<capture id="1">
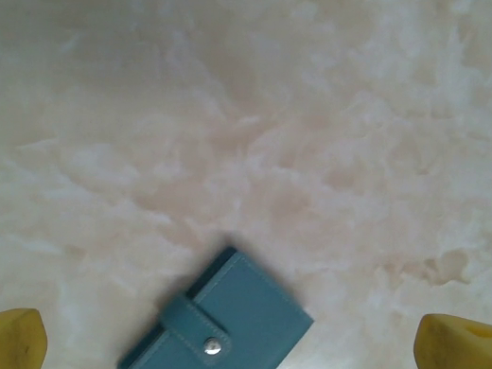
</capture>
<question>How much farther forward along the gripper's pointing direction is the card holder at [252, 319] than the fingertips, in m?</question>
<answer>0.100 m</answer>
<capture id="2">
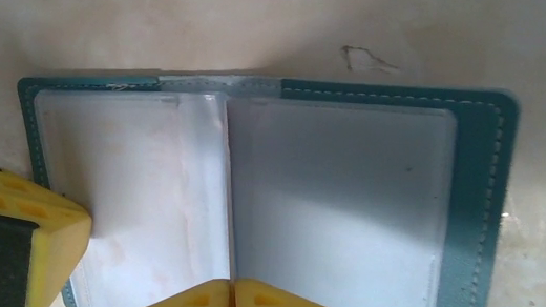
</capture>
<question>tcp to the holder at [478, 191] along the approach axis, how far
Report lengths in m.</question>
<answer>0.031 m</answer>
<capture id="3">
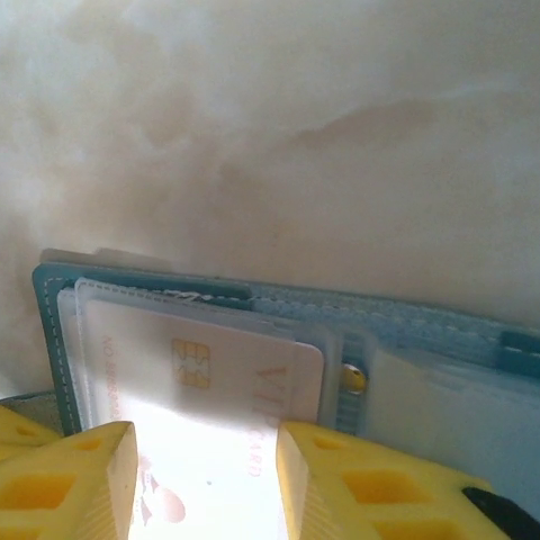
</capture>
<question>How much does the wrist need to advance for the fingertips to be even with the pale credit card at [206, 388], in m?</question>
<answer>0.008 m</answer>
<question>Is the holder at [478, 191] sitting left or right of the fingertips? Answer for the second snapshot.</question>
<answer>right</answer>
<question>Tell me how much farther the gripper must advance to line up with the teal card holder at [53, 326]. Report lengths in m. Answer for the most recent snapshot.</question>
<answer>0.030 m</answer>
